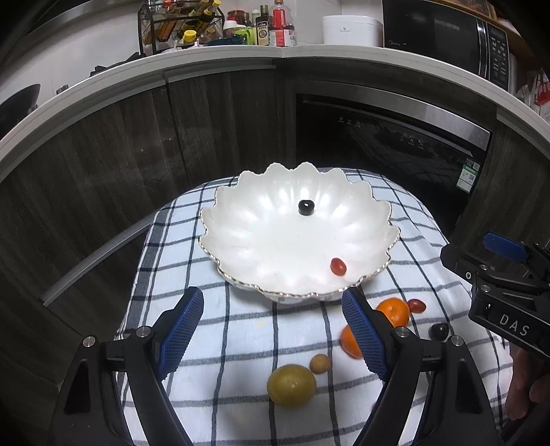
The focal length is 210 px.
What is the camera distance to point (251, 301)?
26.5 cm

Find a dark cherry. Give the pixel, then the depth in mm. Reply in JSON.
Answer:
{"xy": [306, 207], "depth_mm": 368}

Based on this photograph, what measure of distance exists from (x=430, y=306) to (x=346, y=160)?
1.685 feet

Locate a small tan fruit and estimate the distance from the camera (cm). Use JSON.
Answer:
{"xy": [320, 363], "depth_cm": 18.4}

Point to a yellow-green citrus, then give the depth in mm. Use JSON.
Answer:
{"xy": [291, 385], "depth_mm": 151}

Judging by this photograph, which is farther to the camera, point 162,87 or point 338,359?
point 162,87

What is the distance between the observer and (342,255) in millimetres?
304

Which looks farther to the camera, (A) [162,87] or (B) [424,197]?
(B) [424,197]

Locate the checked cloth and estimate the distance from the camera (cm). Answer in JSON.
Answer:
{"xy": [241, 329], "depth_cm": 23.6}

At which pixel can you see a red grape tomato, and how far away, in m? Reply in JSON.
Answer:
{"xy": [338, 266], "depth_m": 0.275}

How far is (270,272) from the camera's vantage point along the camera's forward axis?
0.290 metres

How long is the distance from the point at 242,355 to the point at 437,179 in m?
0.583

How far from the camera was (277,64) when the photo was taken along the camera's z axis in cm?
52.2

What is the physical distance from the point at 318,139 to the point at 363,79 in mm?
264

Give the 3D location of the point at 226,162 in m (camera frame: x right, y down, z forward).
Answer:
(-0.139, -0.213, 0.601)

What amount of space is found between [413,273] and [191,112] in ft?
1.913

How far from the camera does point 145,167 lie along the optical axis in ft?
1.399

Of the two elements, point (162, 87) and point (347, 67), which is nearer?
point (162, 87)

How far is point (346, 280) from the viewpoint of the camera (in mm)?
264

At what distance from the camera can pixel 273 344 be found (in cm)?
22.1

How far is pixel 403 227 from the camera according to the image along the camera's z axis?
34.4cm

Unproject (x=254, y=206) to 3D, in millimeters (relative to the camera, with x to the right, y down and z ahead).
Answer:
(-33, -49, 379)

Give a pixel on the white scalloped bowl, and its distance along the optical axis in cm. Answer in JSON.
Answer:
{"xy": [299, 237], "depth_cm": 34.1}
